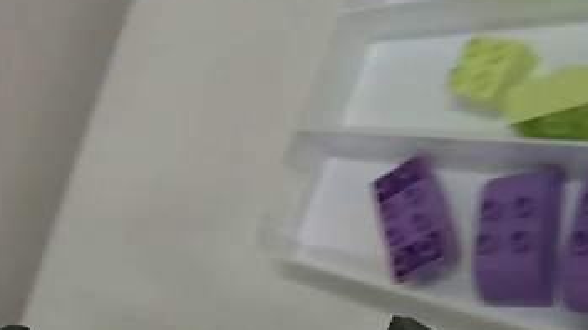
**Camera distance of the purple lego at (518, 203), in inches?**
11.4 in.

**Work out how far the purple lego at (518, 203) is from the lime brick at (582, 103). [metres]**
0.048 m.

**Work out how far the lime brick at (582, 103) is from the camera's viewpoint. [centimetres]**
27.1 cm.

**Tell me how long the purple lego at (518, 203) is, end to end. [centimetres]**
5.9 cm.

